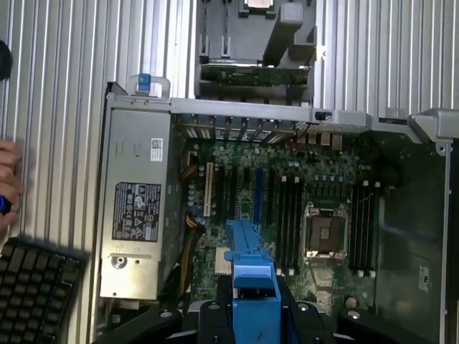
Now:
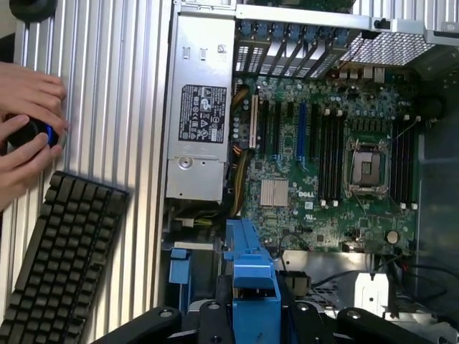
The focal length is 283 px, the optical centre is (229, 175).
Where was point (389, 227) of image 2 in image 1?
[348, 293]
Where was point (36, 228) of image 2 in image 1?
out of view
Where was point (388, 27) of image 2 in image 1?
[329, 118]
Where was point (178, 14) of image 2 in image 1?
[112, 109]
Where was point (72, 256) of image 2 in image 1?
[23, 328]
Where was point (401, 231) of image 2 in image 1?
[361, 297]
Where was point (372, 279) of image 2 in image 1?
out of view
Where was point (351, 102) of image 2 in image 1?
[310, 166]
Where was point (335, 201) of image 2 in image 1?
[291, 270]
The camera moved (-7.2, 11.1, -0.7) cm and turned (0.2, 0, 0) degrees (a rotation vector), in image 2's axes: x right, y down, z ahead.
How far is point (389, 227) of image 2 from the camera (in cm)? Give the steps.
In image 1: (348, 293)
Lens distortion: small
With the camera's turn undone = (348, 293) rotated by (-0.2, 0, 0) degrees = (348, 294)
Shift in y = 294 - 227 = 67 px
Pixels from centre = 294 - 175 = 119 px
Depth = (focal length · move down - pixels from centre · move ahead) / shift = (283 · 11.1 - 119 · (-0.7)) / 67 = (3141.3 - (-83.3)) / 67 = 3224.6 / 67 = 48.1 cm
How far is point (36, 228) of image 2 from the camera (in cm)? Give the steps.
In image 1: out of view, so can't triangulate
Estimated depth ≈ 43.9 cm
